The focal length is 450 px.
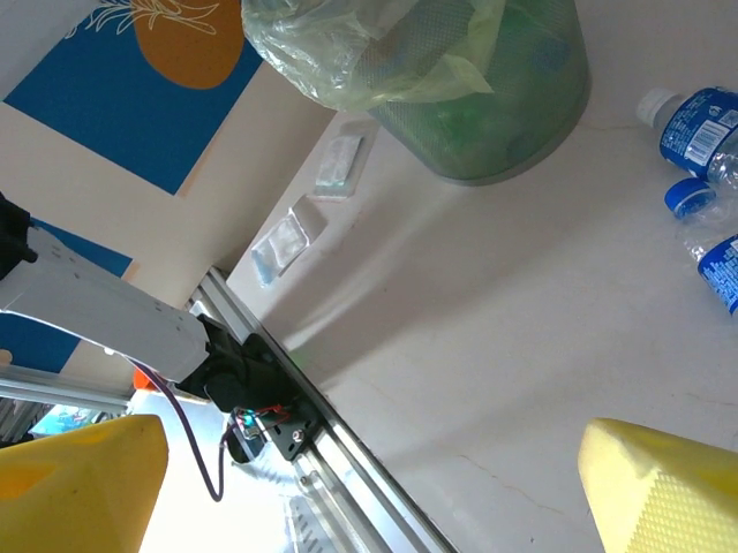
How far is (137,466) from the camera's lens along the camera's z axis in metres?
0.083

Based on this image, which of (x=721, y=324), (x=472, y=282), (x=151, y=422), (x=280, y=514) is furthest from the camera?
(x=280, y=514)

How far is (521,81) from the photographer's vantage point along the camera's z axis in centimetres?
39.6

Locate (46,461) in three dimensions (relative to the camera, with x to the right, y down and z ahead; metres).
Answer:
(-0.050, 0.029, 0.071)

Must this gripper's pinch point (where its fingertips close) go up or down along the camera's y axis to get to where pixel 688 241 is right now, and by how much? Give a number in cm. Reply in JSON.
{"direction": "up", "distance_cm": 6.0}

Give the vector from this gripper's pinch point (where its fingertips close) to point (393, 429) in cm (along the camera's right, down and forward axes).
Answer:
(2.7, 12.6, 37.9)

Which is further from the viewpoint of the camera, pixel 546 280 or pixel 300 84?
pixel 546 280

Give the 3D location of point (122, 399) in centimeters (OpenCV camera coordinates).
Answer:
(-44.8, 22.6, 82.6)

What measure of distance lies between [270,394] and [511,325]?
29.9cm

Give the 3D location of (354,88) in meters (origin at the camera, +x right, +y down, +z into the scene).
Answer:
(-0.010, -0.153, 0.366)

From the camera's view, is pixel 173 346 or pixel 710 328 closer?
pixel 710 328

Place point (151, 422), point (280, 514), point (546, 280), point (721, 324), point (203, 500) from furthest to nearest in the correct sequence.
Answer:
1. point (203, 500)
2. point (280, 514)
3. point (546, 280)
4. point (721, 324)
5. point (151, 422)

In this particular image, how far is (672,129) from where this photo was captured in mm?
358

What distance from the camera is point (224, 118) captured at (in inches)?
28.25

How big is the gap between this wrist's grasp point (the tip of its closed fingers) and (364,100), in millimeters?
334

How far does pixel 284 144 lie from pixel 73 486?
0.783m

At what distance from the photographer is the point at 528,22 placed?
0.368m

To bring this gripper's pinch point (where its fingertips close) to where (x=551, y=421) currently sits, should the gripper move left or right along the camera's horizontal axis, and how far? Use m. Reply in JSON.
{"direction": "right", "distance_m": 0.156}

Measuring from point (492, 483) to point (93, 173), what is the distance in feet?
2.140

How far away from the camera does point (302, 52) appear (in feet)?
1.141

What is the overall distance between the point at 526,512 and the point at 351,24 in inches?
15.55

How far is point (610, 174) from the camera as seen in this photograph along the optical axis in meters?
0.434

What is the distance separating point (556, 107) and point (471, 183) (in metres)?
0.122

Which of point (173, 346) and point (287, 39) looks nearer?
point (287, 39)

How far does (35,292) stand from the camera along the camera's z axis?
1.159 ft

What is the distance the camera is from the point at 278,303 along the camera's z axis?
667mm

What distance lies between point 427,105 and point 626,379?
0.933 ft
